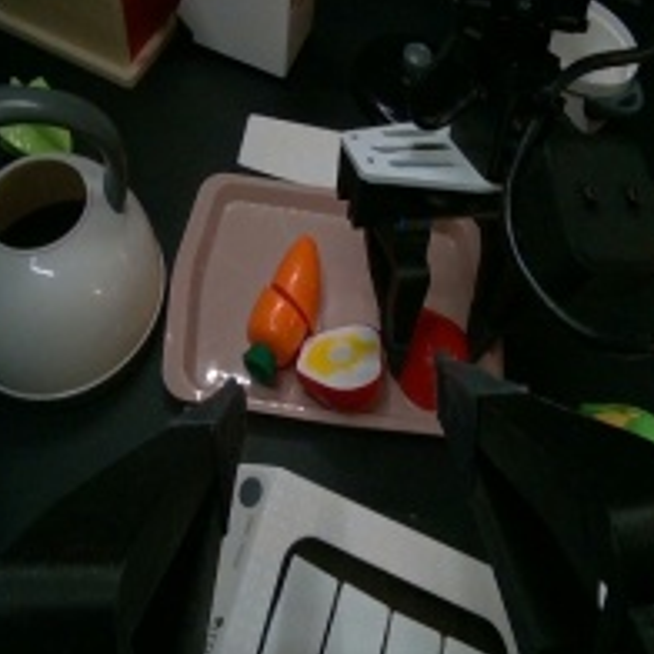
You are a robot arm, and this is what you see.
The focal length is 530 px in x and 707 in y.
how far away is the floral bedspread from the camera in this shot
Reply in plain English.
I can't tell, because I don't see any floral bedspread.

Tell me the distance from the camera to the spot at <268, 468>. Reply in plain English.
Estimated at 0.268 m.

Along the viewing direction, how far away is the spot at <428, 392>? Reply in plain English.
It's 0.316 m away.

depth of the carrot
Reply in plain English.
0.318 m.

